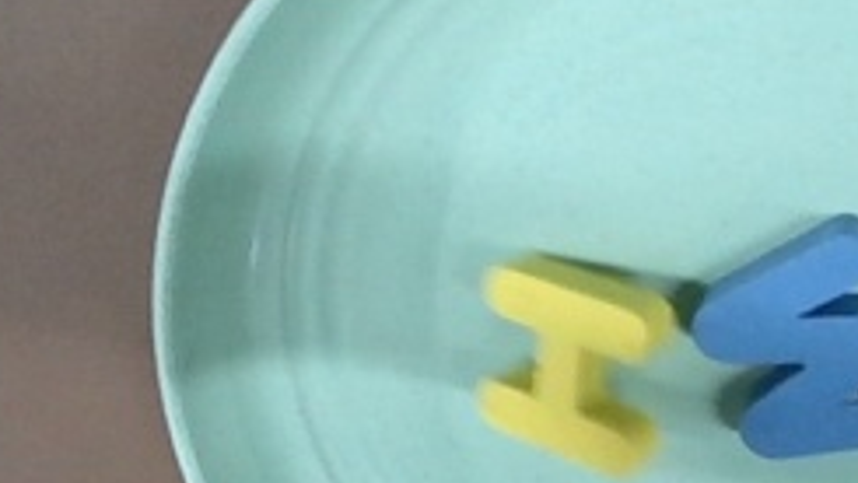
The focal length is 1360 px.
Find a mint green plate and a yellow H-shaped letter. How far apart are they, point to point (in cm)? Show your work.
Mint green plate: at (660, 19), depth ≈ 21.0 cm
Yellow H-shaped letter: at (583, 316), depth ≈ 22.4 cm
Offset in the image plane ≈ 4.9 cm
Depth offset = 22.4 - 21.0 = 1.4 cm
Total distance = √(offset in the image plane² + depth offset²) = √(4.9² + 1.4²) = 5.1 cm
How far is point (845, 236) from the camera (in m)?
0.212
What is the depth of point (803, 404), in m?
0.222
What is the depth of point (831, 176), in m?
0.214
